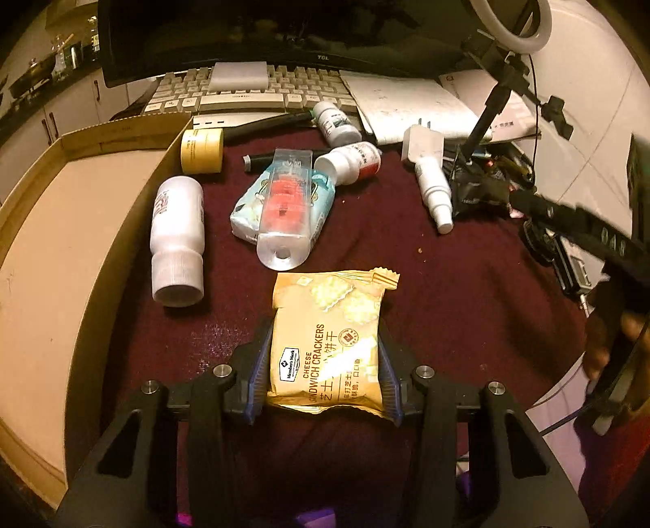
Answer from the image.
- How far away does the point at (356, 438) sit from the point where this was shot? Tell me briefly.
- Somewhere near 10.5cm.
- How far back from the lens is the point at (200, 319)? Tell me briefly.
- 12.5cm.
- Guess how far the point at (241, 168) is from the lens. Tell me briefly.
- I'd say 20.5cm.
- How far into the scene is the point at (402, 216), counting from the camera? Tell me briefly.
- It's roughly 21.0cm from the lens.
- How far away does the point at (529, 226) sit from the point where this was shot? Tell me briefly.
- I'd estimate 23.9cm.
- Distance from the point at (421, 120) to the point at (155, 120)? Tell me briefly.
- Approximately 29.9cm.
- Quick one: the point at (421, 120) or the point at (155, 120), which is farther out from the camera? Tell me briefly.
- My answer is the point at (421, 120).
